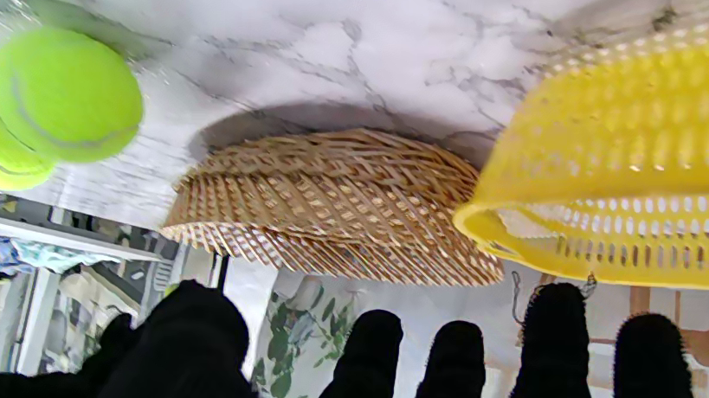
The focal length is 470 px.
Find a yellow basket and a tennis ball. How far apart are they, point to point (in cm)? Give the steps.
Yellow basket: at (699, 167), depth ≈ 13.5 cm
Tennis ball: at (61, 82), depth ≈ 21.4 cm
Offset in the image plane ≈ 25.0 cm
Depth offset = 21.4 - 13.5 = 7.9 cm
Total distance = √(offset in the image plane² + depth offset²) = √(25.0² + 7.9²) = 26.2 cm
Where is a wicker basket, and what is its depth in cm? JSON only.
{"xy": [322, 203], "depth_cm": 27.0}
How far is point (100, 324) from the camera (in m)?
2.180
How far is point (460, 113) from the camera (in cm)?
25.7
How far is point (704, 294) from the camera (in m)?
0.627
